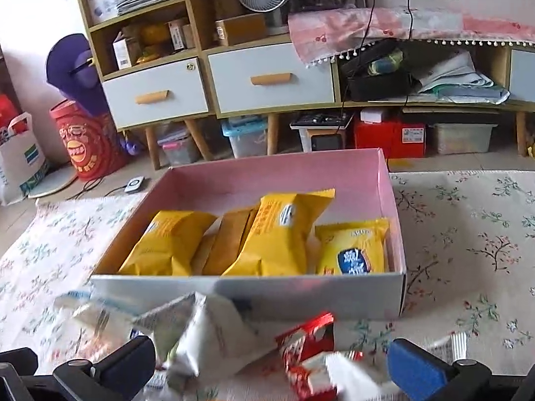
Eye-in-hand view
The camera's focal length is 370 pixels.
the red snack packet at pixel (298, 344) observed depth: 22.1 cm
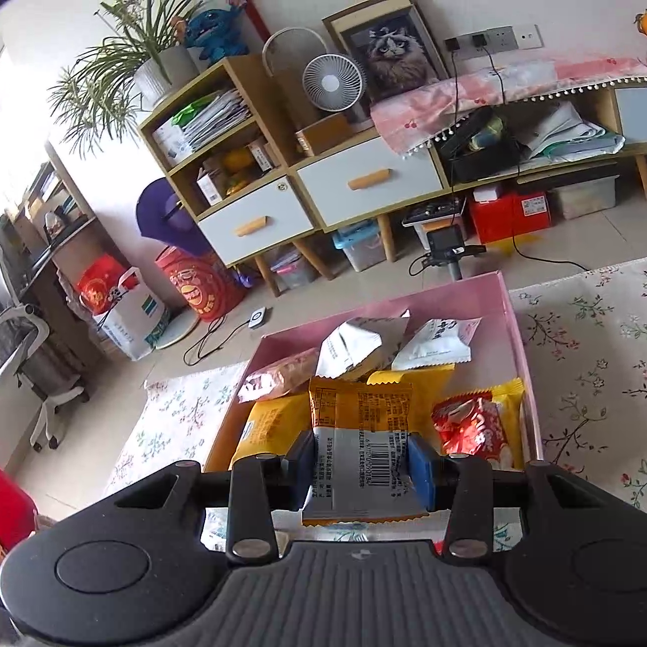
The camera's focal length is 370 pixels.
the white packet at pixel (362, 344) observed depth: 28.9 cm
